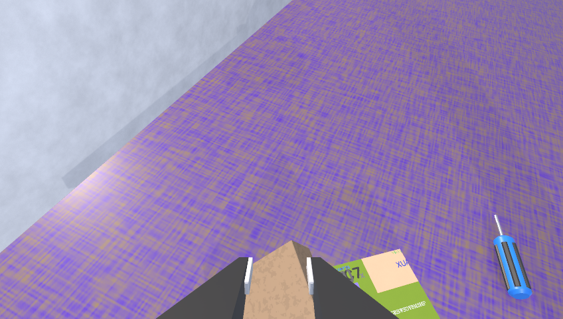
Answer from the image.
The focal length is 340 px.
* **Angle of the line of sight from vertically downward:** 43°
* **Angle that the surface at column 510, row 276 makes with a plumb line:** 22°
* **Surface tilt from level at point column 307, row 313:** 40°
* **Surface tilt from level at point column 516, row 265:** 7°
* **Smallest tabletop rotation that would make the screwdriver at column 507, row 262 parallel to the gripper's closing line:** 80°
